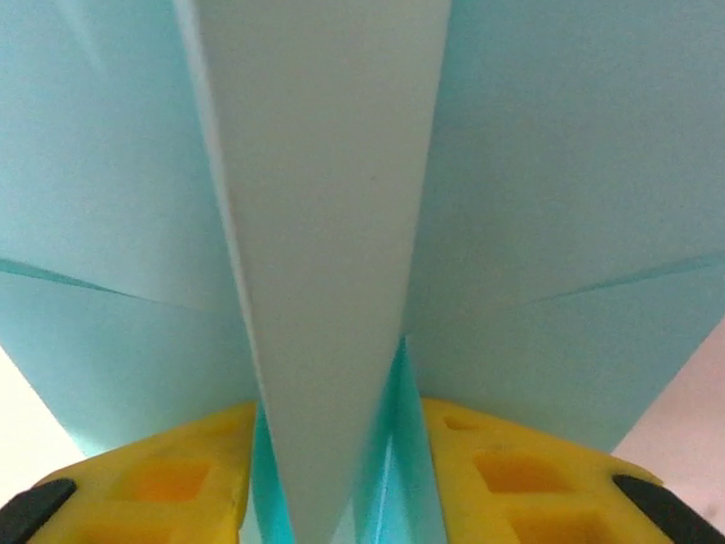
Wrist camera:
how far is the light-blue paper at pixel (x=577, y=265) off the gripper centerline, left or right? 3.8 cm right
